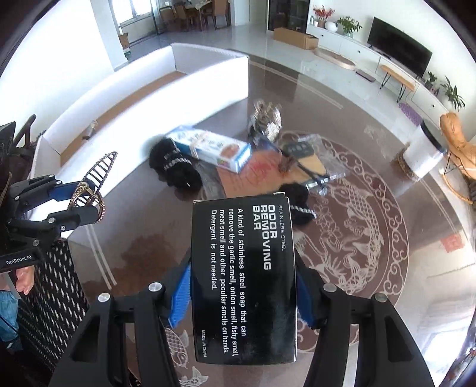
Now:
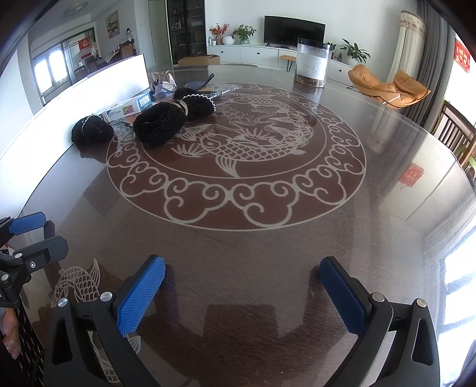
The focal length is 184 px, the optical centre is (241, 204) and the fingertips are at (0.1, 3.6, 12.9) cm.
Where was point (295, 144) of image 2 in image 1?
[354, 288]
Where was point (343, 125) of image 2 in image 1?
[404, 263]
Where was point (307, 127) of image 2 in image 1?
[374, 265]
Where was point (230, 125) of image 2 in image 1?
[319, 244]
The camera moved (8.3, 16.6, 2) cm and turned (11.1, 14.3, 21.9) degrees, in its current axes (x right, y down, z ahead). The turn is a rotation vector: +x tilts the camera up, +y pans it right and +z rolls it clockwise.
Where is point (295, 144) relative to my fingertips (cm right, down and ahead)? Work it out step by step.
Same point in image 1: (354, 288)
Lens distortion: too large to triangulate
Estimated depth ≈ 19.6 cm
Right of the camera ≈ 6.2 cm
Down from the camera ≈ -6.9 cm
Offset = (right, down, depth) - fingertips = (6.2, -6.9, 19.6) - (0.1, 3.6, 12.9) = (6.1, -10.5, 6.7) cm
Is that point where the fingertips would close? no
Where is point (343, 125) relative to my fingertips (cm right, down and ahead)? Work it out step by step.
Same point in image 1: (404, 263)
Lens distortion: too large to triangulate
Estimated depth ≈ 23.5 cm
Right of the camera ≈ 16.1 cm
Down from the camera ≈ -12.3 cm
Offset = (right, down, depth) - fingertips = (16.1, -12.3, 23.5) - (0.1, 3.6, 12.9) = (16.0, -15.9, 10.6) cm
Is that point where the fingertips would close? no
